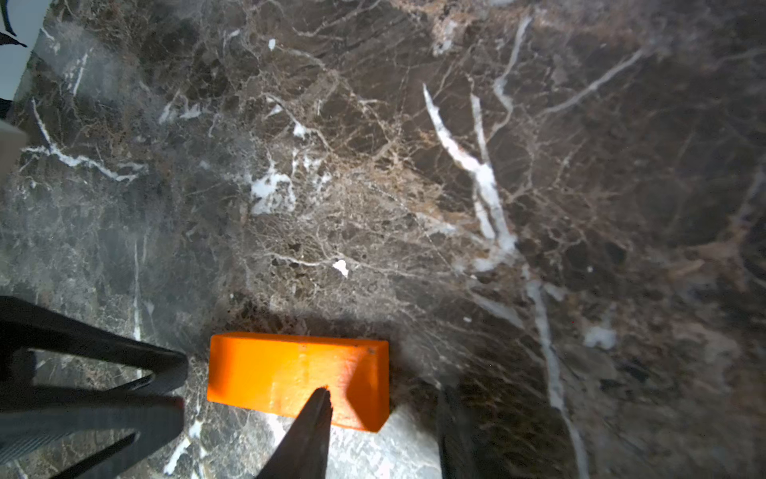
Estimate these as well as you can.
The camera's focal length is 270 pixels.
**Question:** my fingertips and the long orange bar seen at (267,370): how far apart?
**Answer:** 54 millimetres.

